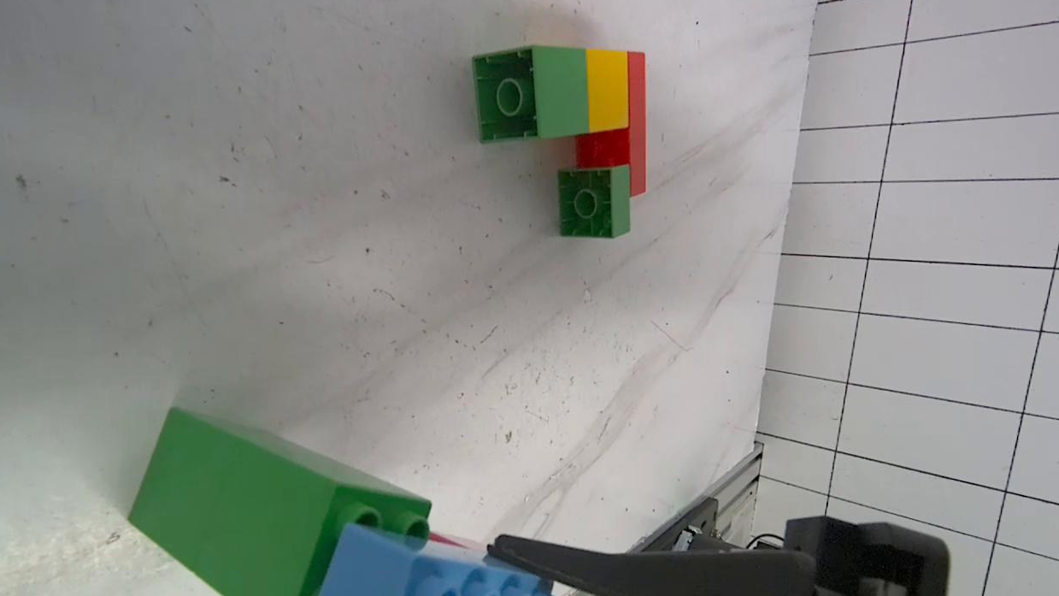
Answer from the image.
- Width across the green cube at <593, 191>, please. Use metres. Just the number.
= 0.037
- Need depth of the green cube at <593, 191> from the camera. Use metres. Just the number.
= 0.289
